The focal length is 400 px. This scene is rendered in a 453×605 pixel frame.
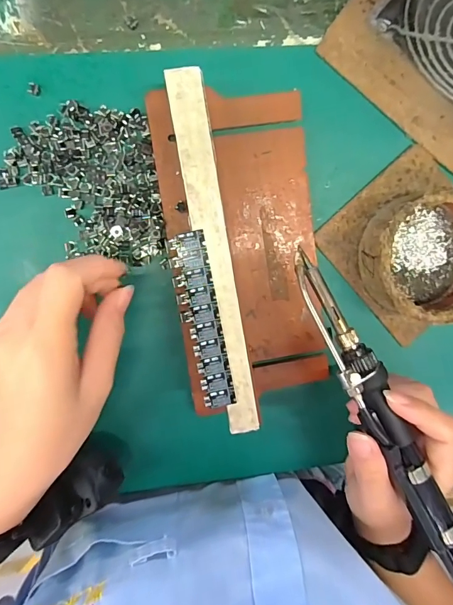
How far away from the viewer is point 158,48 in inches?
9.81

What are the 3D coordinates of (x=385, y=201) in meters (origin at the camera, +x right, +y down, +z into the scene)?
(0.112, -0.071, 0.275)

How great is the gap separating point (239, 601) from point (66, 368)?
0.505 feet

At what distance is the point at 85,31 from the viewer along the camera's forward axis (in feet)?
0.796

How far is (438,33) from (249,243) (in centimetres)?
16.5

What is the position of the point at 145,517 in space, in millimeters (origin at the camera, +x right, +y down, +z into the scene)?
(-53, 139, 271)

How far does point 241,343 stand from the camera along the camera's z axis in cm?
24.9

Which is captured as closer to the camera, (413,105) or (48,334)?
(48,334)

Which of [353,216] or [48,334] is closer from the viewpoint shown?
[48,334]

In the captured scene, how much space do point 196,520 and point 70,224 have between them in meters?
0.204

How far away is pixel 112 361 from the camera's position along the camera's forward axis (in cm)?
22.2

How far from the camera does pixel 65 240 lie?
25.9 cm

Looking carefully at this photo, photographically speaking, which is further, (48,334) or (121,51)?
(121,51)

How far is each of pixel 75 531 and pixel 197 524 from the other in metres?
0.085

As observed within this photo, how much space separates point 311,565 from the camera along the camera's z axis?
0.788ft

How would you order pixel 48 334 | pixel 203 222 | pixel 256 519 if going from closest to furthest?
pixel 48 334 < pixel 203 222 < pixel 256 519

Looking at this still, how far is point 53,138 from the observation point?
24.5 centimetres

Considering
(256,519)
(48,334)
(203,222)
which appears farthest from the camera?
(256,519)

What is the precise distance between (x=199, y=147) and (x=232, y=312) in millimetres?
99

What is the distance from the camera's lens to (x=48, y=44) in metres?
0.242

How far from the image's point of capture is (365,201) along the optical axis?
27.4 cm

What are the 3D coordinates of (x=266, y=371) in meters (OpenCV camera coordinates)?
(0.029, 0.049, 0.288)

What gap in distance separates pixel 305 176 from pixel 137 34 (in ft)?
0.465
